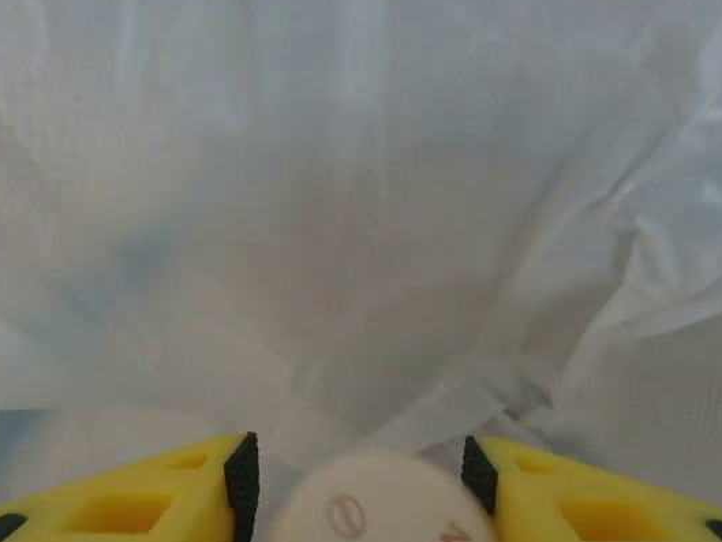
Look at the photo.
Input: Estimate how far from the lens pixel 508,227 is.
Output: 189 millimetres, roughly.
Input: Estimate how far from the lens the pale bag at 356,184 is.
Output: 169 millimetres, roughly.
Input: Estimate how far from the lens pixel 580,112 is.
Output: 141 millimetres, roughly.
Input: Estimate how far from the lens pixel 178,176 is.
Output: 131 millimetres, roughly.
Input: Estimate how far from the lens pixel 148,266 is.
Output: 140 millimetres, roughly.
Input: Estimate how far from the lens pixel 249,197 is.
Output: 156 millimetres, roughly.
